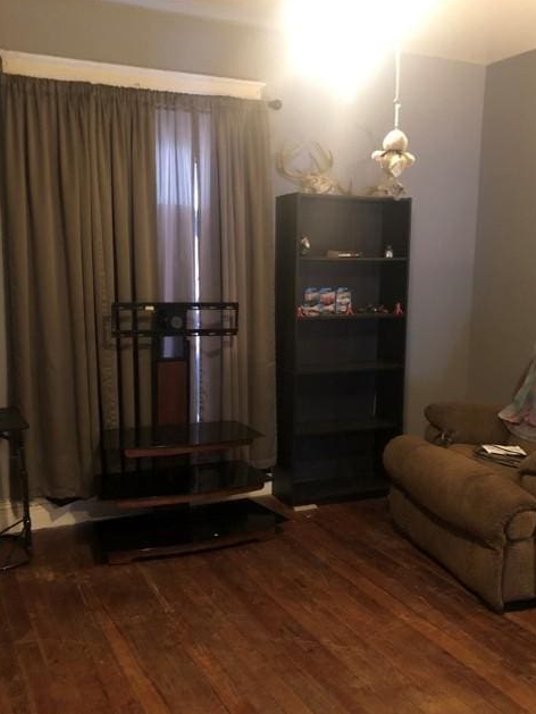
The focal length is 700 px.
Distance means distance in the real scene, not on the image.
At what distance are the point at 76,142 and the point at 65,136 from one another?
0.18 feet

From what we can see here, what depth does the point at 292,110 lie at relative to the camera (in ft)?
12.8

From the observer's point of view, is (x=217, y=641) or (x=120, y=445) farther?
(x=120, y=445)

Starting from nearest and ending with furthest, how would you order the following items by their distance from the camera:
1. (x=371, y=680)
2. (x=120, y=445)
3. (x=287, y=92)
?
1. (x=371, y=680)
2. (x=120, y=445)
3. (x=287, y=92)

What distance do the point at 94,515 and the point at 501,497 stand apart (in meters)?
2.08

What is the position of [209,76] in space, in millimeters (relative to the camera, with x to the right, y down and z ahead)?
(-300, -1435, 3640)

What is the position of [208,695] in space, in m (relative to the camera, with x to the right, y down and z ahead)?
(-0.19, 1.08, 2.18)

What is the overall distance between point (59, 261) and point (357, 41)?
6.74 feet

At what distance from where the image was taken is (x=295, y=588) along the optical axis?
2.92m

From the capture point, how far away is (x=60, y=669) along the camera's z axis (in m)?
2.31

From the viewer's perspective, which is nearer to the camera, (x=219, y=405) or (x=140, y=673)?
(x=140, y=673)

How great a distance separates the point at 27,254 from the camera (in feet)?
10.8

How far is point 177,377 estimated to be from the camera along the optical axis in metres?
3.50

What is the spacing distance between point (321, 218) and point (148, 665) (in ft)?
8.55

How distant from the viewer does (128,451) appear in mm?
3137

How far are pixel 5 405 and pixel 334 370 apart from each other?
1730 mm

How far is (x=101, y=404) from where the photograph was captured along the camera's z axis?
11.4ft

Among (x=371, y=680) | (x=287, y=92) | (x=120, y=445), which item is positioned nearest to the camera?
(x=371, y=680)

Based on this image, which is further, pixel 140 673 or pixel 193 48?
pixel 193 48

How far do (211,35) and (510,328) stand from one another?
94.9 inches

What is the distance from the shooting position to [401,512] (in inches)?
134

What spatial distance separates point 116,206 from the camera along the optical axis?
341 centimetres

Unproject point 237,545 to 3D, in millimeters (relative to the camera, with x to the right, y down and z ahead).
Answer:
(-146, 917, 3359)
